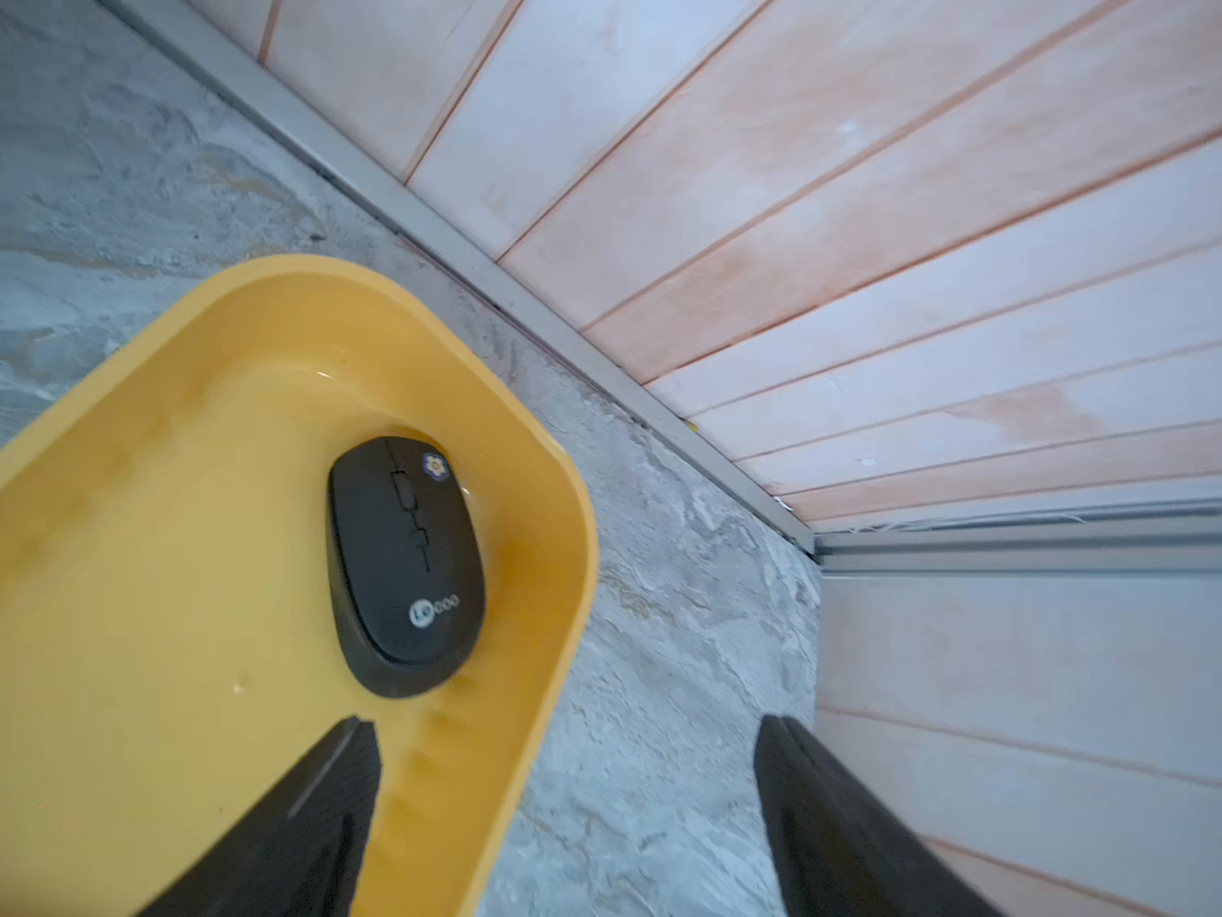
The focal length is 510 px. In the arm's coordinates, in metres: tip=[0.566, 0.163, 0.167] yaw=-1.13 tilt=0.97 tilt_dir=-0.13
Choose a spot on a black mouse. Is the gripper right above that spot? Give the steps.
Black mouse: pixel (405, 565)
Where the gripper would land: (363, 683)
Gap right in the picture ≈ 0.008 m
Gap up in the picture ≈ 0.040 m
Picture right, in the arm's axes = (cos(yaw), sin(yaw)) = (cos(-1.13), sin(-1.13)) = (0.427, -0.904)
Picture up, in the arm's axes = (-sin(yaw), cos(yaw)) = (0.904, 0.427)
Move = gap right × picture right + gap up × picture up = 0.008 × (0.427, -0.904) + 0.040 × (0.904, 0.427) = (0.040, 0.010) m
New position = tip + move = (0.566, 0.163) + (0.040, 0.010) = (0.606, 0.173) m
Length of the move = √(0.040² + 0.010²) = 0.041 m
Lined up (within 0.02 m)? 0.041 ≥ 0.02, so no
